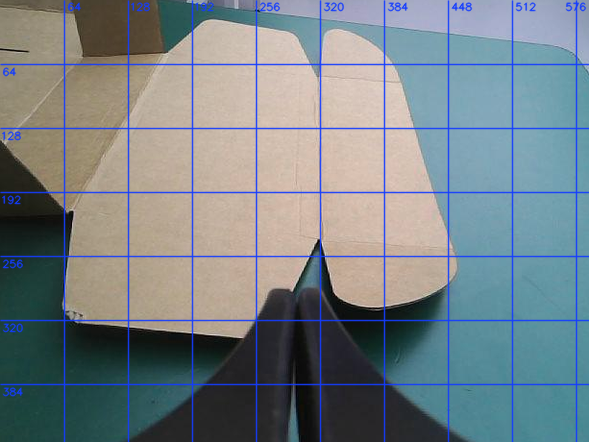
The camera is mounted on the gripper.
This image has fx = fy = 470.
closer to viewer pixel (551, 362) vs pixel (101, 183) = Pixel (551, 362)
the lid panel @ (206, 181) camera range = 388 mm
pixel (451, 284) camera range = 344 mm
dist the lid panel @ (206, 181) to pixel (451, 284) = 205 mm
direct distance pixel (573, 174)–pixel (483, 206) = 117 mm
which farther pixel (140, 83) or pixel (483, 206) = Pixel (140, 83)
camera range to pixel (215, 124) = 449 mm
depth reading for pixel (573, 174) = 455 mm
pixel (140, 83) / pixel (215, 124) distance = 107 mm
